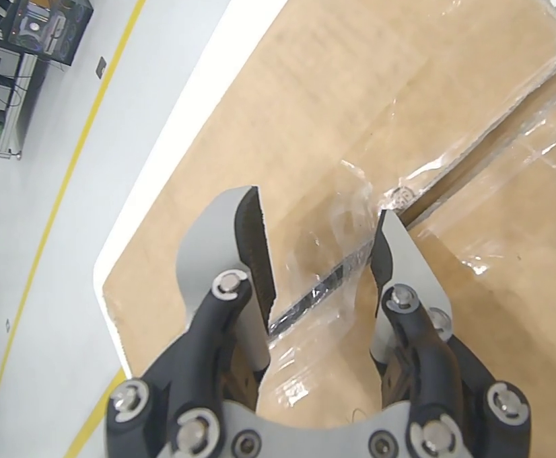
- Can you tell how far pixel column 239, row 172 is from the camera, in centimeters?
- 17.2 cm.
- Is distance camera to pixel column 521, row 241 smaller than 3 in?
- No.
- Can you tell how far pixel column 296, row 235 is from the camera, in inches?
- 5.8 in.
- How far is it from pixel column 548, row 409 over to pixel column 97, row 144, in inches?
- 94.6 in.
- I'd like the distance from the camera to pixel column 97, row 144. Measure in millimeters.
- 2090 mm.
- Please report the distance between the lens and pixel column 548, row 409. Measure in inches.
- 3.4 in.
